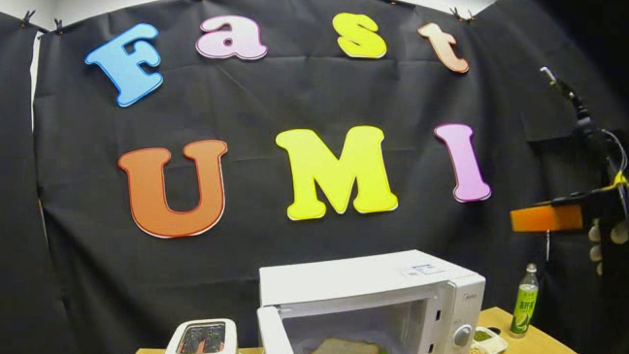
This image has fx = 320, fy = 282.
depth to the surface at 114,194 ... 69.0 centimetres.
lens-to-surface at 392,181 distance ... 95.0 centimetres.
how much farther the surface at 327,189 is than the surface at 198,294 ... 18.1 centimetres.
depth reading for the surface at 387,171 ... 95.2 centimetres.
depth at the surface at 373,98 ... 100.1 centimetres.
the surface at 248,69 distance to camera ... 90.2 centimetres.
